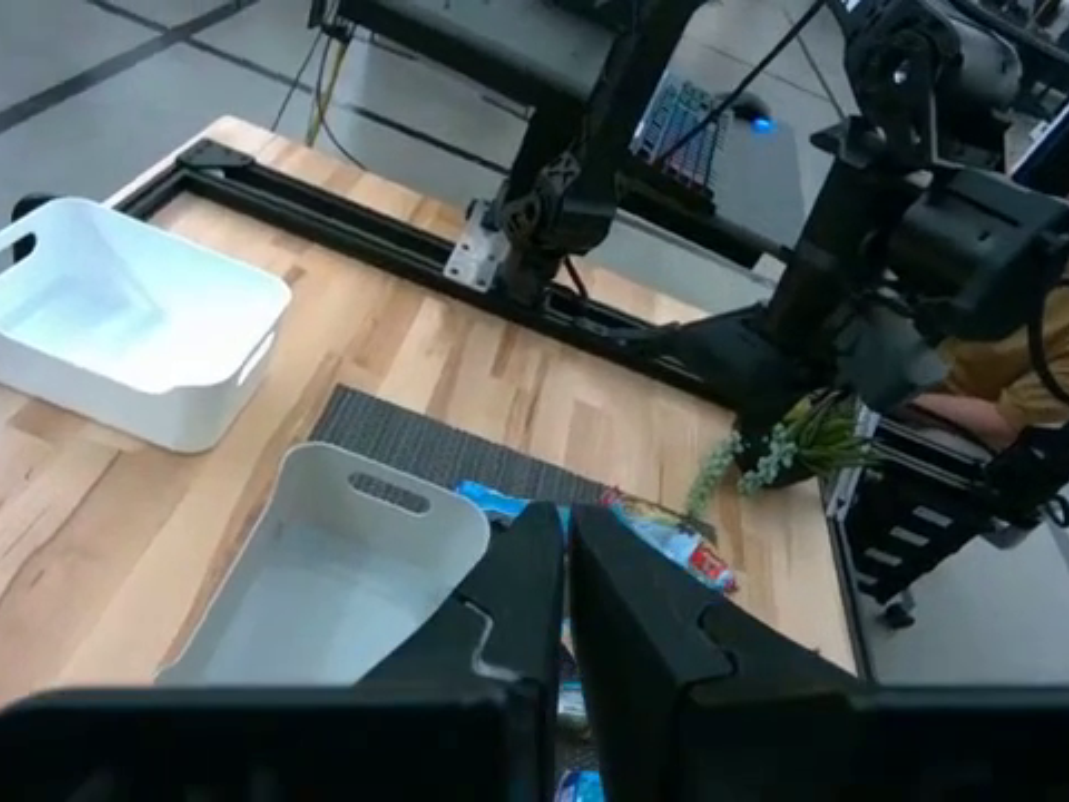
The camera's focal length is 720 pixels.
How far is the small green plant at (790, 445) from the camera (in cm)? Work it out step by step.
Real size ≈ 19.1 cm
Opposite edges: (700, 473), (854, 426)
Size in pixels = √((854 - 700)² + (473 - 426)²) = 161 px
Distance from the camera = focal length × real size / size in pixels = 720 × 19.1 / 161 = 85.4 cm
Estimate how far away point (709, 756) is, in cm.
5.3
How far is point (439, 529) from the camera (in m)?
0.626
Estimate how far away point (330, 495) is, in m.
0.629
